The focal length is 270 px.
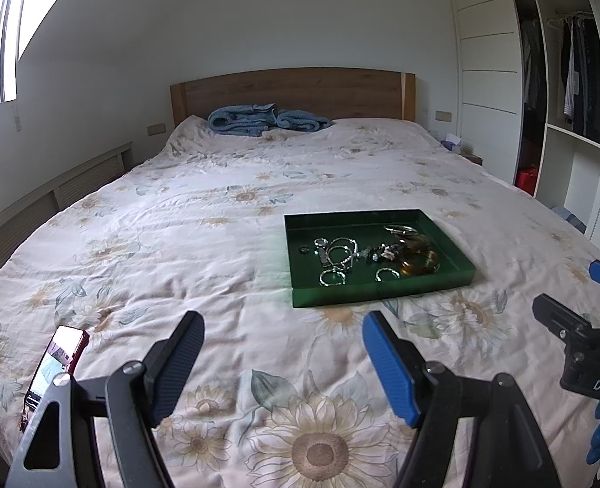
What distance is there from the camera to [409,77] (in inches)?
64.21

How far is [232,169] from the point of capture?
986 millimetres

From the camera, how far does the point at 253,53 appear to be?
155.9 cm

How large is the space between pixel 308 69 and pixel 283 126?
22.46 inches

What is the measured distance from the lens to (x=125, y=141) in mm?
1719

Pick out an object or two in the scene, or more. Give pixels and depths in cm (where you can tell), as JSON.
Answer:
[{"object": "red-cased phone", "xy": [56, 362]}, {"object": "flower-printed bedspread", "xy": [201, 227], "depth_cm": 56.3}, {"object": "folded blue blanket", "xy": [263, 118], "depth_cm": 148.1}]

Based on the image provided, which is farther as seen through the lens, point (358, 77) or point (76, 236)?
point (358, 77)

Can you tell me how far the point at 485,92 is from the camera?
1.429 m

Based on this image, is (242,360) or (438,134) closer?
(242,360)

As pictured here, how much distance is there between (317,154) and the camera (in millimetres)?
1143

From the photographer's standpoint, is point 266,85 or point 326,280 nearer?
point 326,280

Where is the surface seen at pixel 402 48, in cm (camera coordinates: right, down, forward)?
(83.4, -151.7, 156.8)

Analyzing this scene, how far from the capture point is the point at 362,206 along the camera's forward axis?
0.637 m

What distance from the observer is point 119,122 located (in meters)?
1.644

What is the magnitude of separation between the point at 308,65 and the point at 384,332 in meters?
2.033

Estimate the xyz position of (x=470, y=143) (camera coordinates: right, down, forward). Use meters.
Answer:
(1.458, -0.838, 1.811)

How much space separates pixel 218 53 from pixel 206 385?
6.776 ft

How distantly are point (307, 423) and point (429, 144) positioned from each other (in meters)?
1.542
